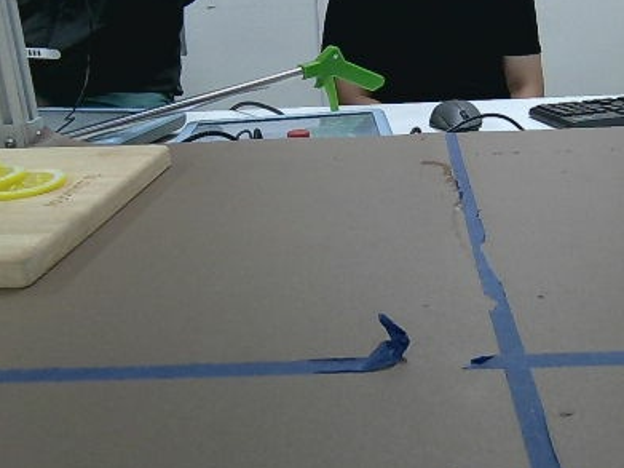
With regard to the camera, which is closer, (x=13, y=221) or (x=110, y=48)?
(x=13, y=221)

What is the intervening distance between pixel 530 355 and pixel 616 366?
0.111ft

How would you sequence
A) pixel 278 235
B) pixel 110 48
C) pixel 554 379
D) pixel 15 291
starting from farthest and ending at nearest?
pixel 110 48 > pixel 278 235 > pixel 15 291 > pixel 554 379

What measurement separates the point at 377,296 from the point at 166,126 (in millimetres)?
863

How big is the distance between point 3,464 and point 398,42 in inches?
57.60

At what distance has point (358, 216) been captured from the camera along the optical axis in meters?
0.469

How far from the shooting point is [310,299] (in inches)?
14.24

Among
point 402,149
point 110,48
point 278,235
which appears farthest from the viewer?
point 110,48

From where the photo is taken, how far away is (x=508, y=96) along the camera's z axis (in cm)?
164.3

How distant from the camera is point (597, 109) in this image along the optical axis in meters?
1.114

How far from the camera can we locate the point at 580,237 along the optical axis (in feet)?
1.347

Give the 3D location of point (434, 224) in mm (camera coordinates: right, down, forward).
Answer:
(75, -6, 447)

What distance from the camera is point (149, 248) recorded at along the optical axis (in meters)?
0.442

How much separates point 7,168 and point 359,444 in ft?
1.258

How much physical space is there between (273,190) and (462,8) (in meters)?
1.200

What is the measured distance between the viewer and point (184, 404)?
285 millimetres

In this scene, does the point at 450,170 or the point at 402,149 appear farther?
the point at 402,149

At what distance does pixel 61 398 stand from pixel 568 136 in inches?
18.98

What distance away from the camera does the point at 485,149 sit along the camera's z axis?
60.3 cm

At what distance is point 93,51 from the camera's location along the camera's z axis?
5.388 ft

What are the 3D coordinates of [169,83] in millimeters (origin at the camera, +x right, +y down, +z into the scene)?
(-330, -352, 1770)

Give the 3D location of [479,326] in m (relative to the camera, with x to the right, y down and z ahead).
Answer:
(0.074, 0.041, 0.322)

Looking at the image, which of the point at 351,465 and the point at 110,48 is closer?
the point at 351,465
